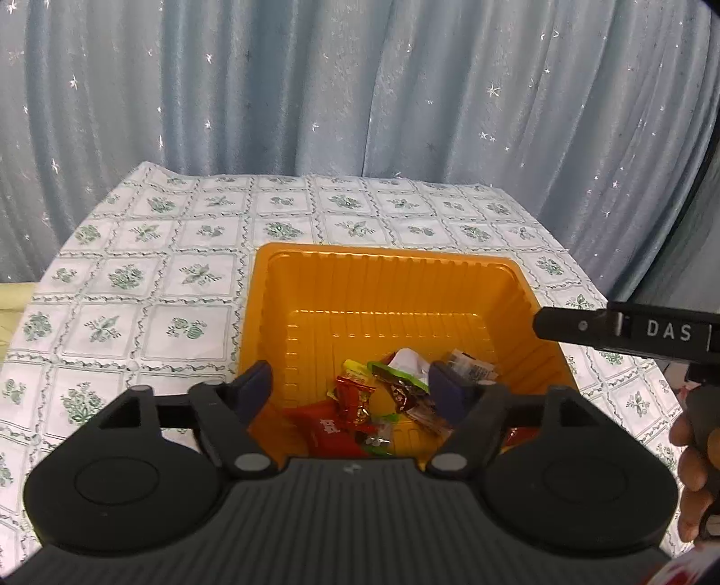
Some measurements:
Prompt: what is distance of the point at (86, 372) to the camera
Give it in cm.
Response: Around 23.9 centimeters.

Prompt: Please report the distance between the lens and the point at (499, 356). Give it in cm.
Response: Around 32.6 centimeters.

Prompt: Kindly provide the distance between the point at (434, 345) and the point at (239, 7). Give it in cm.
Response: Around 59.5 centimeters.

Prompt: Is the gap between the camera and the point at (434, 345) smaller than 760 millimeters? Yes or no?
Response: Yes.

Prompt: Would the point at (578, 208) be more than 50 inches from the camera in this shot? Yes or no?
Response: No.

